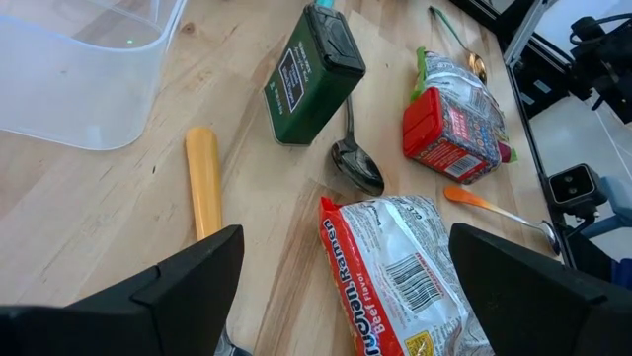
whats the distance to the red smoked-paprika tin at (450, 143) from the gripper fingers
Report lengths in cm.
21.4cm.
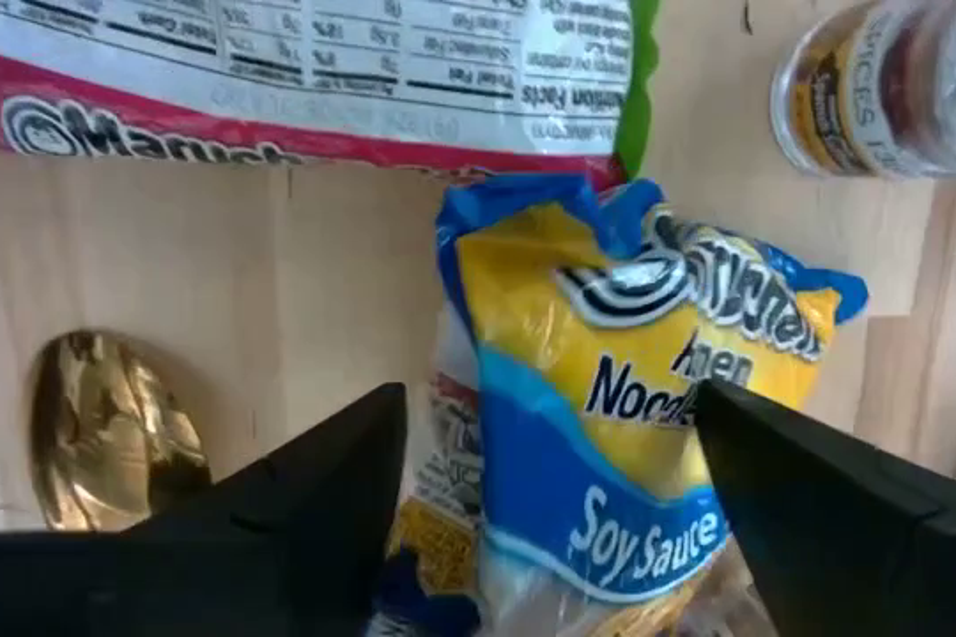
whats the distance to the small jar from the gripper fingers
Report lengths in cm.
9.1cm.
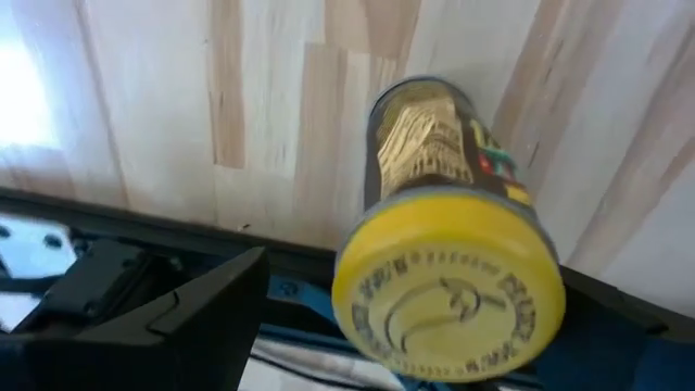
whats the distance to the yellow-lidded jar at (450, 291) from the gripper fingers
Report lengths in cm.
4.2cm.
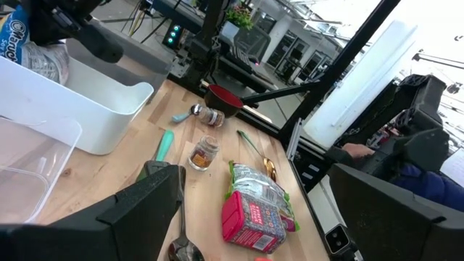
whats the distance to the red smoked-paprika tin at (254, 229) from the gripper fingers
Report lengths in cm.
24.1cm.
